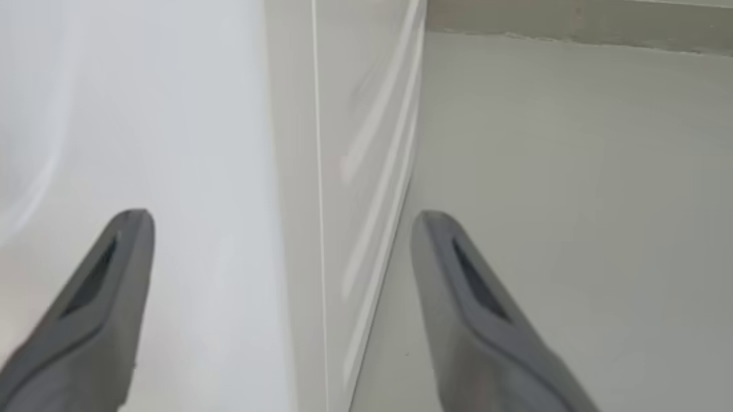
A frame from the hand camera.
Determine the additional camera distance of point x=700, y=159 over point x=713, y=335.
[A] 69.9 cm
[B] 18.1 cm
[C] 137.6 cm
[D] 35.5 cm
B
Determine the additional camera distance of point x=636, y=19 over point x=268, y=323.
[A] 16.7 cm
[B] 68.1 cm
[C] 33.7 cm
B
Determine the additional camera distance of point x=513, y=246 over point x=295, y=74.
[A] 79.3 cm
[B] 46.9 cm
B
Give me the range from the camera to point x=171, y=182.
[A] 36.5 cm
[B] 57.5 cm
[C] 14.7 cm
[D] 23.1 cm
D
